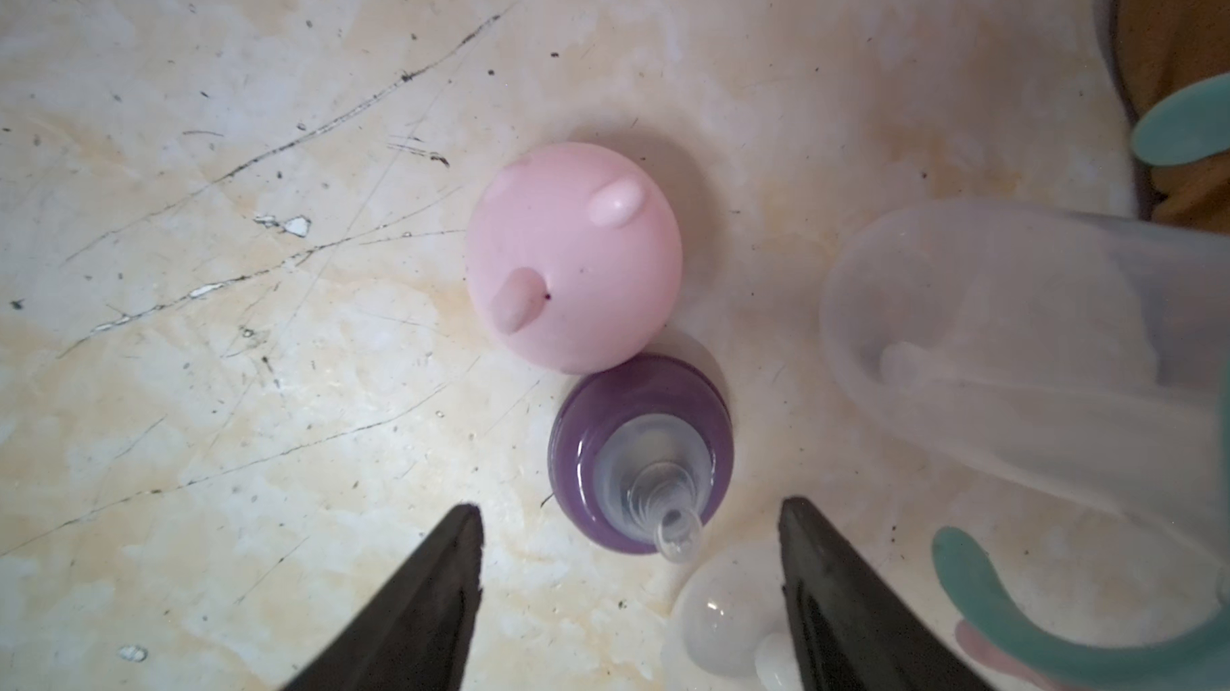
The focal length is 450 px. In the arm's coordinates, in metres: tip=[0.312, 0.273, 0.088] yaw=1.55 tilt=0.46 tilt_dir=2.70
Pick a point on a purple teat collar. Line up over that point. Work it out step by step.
Purple teat collar: pixel (583, 446)
Where the gripper would land: (595, 440)
Offset right in the picture ~ -0.003 m
Offset up in the picture ~ -0.002 m
Picture right, in the arm's axes = (cos(yaw), sin(yaw)) = (cos(1.55), sin(1.55)) = (0.021, 1.000)
Picture up, in the arm's axes = (-sin(yaw), cos(yaw)) = (-1.000, 0.021)
Move = offset right * picture right + offset up * picture up = -0.003 * (0.021, 1.000) + (-0.002) * (-1.000, 0.021) = (0.002, -0.003) m
Target = tip + move = (0.312, 0.273) + (0.002, -0.003) = (0.314, 0.270) m
Length of the move = sqrt(0.002**2 + (-0.003)**2) = 0.004 m
Lined up already (within 0.02 m)? 0.004 < 0.02, so yes
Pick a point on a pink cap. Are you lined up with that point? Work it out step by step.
Pink cap: pixel (569, 257)
Where the gripper would land: (595, 440)
Offset right in the picture ~ -0.010 m
Offset up in the picture ~ 0.056 m
Picture right, in the arm's axes = (cos(yaw), sin(yaw)) = (cos(1.55), sin(1.55)) = (0.021, 1.000)
Picture up, in the arm's axes = (-sin(yaw), cos(yaw)) = (-1.000, 0.021)
Move = offset right * picture right + offset up * picture up = -0.010 * (0.021, 1.000) + 0.056 * (-1.000, 0.021) = (-0.056, -0.009) m
Target = tip + move = (0.312, 0.273) + (-0.056, -0.009) = (0.256, 0.264) m
Length of the move = sqrt((-0.056)**2 + (-0.009)**2) = 0.057 m
Lined up (within 0.02 m)? 0.057 >= 0.02, so no
